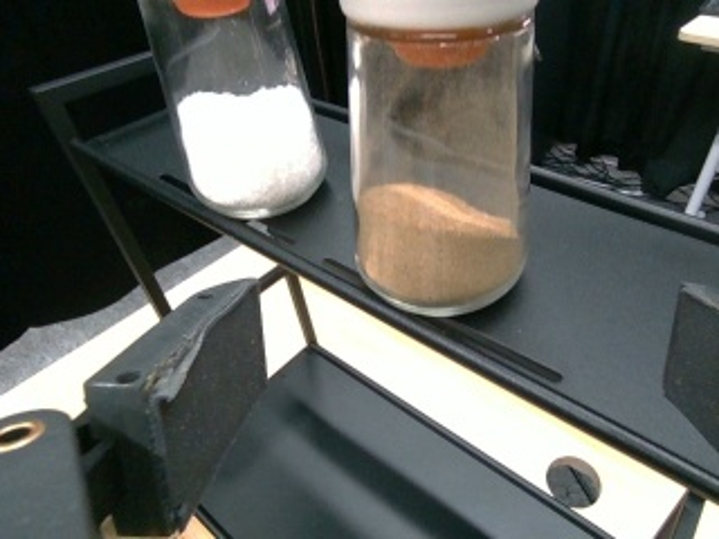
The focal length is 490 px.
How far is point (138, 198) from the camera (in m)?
1.289
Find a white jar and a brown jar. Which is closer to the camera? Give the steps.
White jar: at (248, 140), depth ≈ 20.5 cm
Brown jar: at (441, 212), depth ≈ 15.3 cm
Depths: 15.3 < 20.5
Closer: brown jar
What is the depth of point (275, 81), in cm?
20.5
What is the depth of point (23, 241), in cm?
111.4
